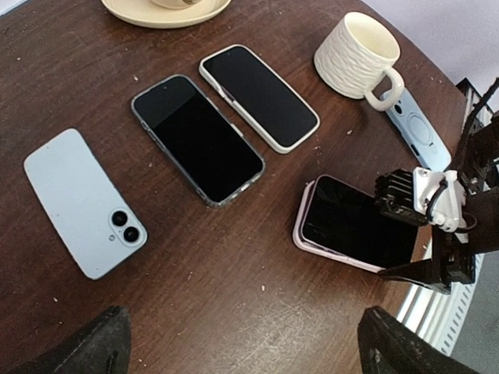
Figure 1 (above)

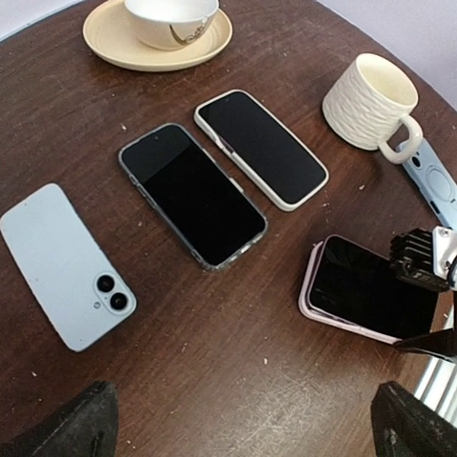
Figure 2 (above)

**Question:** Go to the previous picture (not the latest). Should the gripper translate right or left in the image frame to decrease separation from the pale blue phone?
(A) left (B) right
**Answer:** (A) left

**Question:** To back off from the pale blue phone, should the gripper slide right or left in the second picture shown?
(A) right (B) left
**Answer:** (A) right

